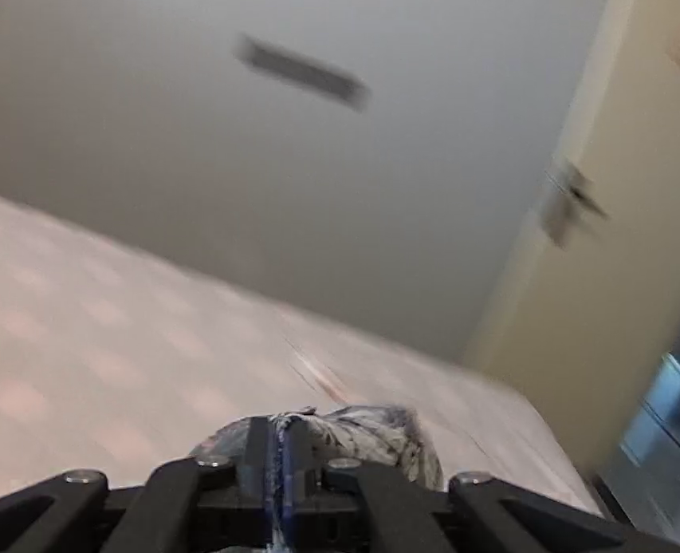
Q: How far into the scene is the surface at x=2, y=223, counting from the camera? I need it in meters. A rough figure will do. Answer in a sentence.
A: Its depth is about 1.1 metres.
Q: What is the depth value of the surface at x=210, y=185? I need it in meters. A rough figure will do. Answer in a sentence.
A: I'd say 2.0 metres.
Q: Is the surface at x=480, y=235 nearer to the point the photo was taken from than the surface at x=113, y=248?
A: No
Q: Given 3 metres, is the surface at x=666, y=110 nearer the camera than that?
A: Yes
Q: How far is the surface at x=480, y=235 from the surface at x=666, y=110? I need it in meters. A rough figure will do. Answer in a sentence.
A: My estimate is 0.9 metres.
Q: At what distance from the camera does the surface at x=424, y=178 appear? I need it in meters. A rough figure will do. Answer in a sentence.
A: The surface at x=424, y=178 sits about 2.0 metres away.
